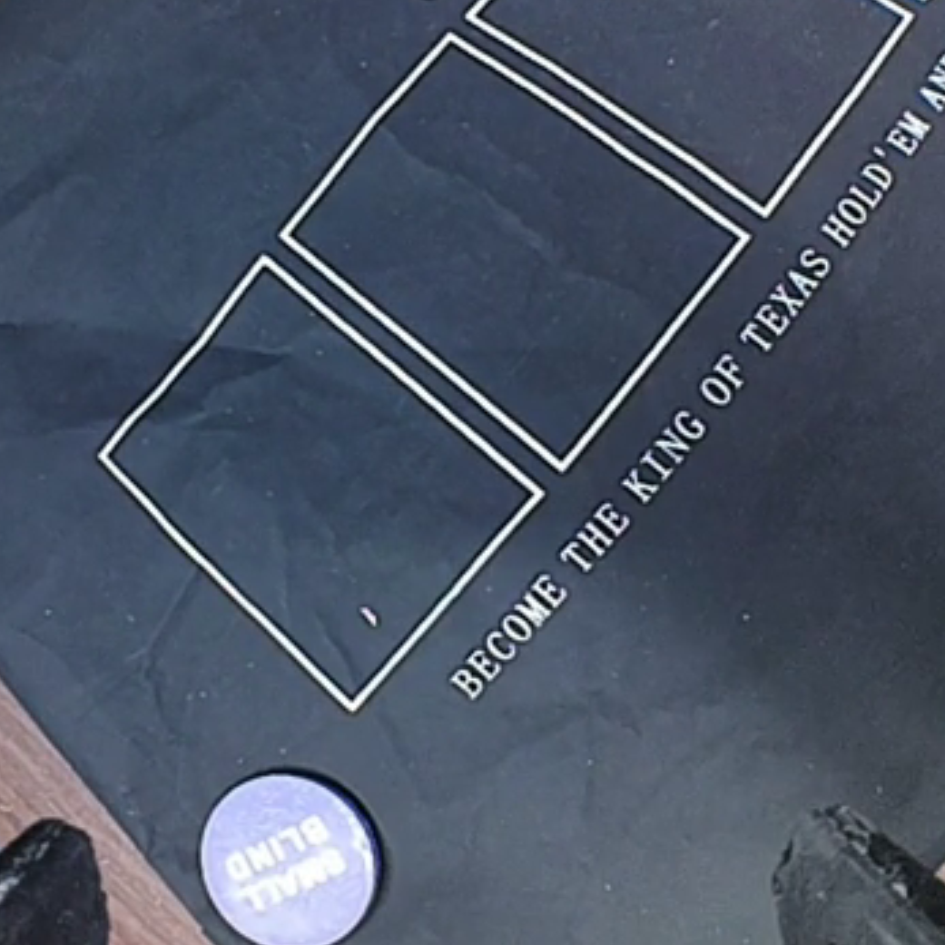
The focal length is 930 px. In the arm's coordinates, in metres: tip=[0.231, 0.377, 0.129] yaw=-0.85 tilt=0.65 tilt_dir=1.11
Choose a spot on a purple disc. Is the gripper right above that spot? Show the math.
Purple disc: at (290, 851)
Spot straight below the gripper: (579, 711)
Gap right in the image ≈ -0.071 m
Gap up in the image ≈ -0.038 m
Image right, in the arm's axes = (cos(yaw), sin(yaw)) = (cos(-0.85), sin(-0.85)) = (0.660, -0.751)
Image up, in the arm's axes = (-sin(yaw), cos(yaw)) = (0.751, 0.660)
Move = gap right × image right + gap up × image up = -0.071 × (0.660, -0.751) + (-0.038) × (0.751, 0.660) = (-0.075, 0.028) m
Target = tip + move = (0.231, 0.377) + (-0.075, 0.028) = (0.156, 0.405) m
Length of the move = √((-0.075)² + 0.028²) = 0.080 m
Lined up (within 0.02 m)? 0.080 ≥ 0.02, so no
